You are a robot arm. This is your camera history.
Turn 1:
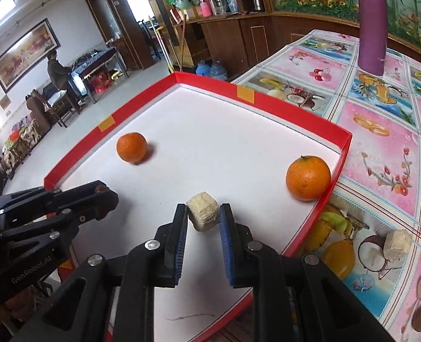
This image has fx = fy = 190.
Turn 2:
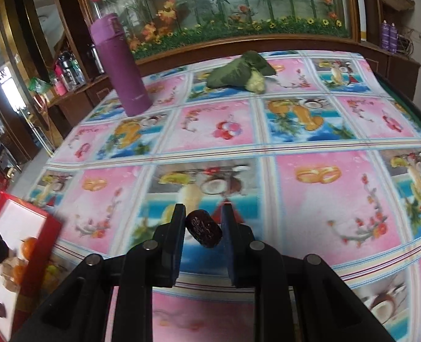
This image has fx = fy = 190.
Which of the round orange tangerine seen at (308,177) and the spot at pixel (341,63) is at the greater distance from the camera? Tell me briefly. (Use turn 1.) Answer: the spot at pixel (341,63)
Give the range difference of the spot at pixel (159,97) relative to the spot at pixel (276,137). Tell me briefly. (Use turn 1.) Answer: Close to 9.0 cm.
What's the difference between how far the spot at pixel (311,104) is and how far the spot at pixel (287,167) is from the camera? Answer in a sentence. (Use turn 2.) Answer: I'd say 7.5 cm.
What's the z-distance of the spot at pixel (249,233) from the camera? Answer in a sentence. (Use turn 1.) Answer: That's 9.4 cm.
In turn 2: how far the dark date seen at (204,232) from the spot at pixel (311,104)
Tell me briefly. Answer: 27.2 cm or so.
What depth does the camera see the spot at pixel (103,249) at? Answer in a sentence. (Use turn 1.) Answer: That's 14.4 cm.
